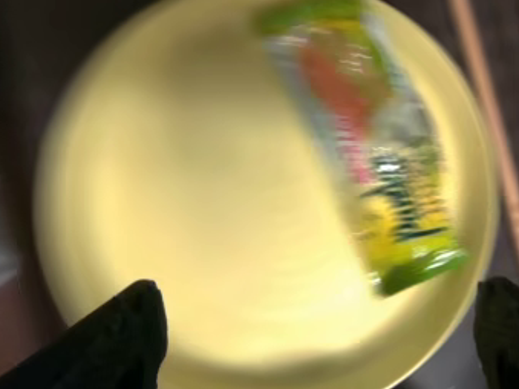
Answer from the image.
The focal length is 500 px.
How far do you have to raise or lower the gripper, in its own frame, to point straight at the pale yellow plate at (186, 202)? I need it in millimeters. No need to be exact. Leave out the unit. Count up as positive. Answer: -51
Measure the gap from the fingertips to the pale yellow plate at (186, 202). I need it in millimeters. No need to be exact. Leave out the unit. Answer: 133
